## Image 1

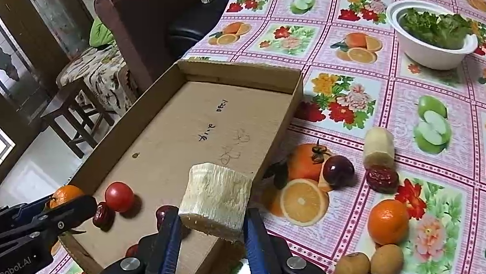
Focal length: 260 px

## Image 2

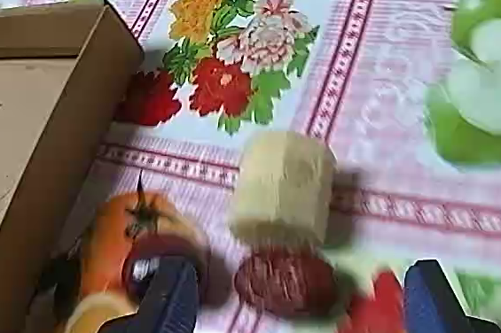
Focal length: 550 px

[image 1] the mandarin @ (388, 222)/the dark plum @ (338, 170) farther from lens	dark plum
